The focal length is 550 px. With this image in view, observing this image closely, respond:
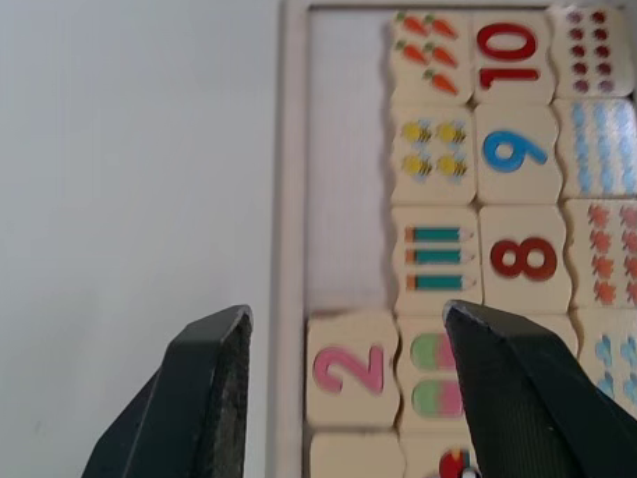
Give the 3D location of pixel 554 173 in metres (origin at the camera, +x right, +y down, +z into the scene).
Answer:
(0.078, -0.022, 0.185)

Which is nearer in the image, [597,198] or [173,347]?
[173,347]

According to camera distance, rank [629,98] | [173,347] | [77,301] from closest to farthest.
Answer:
[173,347], [77,301], [629,98]

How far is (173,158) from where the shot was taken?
0.19 m

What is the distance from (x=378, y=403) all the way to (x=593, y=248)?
8.6 centimetres

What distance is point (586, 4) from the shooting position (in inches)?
8.08

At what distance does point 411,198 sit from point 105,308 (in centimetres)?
10.5

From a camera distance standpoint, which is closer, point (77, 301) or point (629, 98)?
point (77, 301)

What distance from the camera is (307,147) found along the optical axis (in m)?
0.19

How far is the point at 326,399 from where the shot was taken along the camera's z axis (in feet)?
0.54

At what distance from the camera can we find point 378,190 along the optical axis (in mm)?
183

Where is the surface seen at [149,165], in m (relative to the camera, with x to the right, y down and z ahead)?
(-0.057, -0.025, 0.185)

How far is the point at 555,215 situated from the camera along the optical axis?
0.18 meters

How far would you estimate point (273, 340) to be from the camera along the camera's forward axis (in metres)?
0.17

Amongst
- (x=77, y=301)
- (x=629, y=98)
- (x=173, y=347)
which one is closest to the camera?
(x=173, y=347)

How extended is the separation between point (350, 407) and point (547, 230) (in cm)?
8.5

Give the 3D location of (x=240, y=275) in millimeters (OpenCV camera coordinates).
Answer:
(-25, 12, 176)

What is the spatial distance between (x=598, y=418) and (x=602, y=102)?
0.16 meters

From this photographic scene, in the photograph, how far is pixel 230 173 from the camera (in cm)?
18.5

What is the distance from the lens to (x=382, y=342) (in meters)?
0.17

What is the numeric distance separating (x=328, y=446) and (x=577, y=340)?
8.4cm
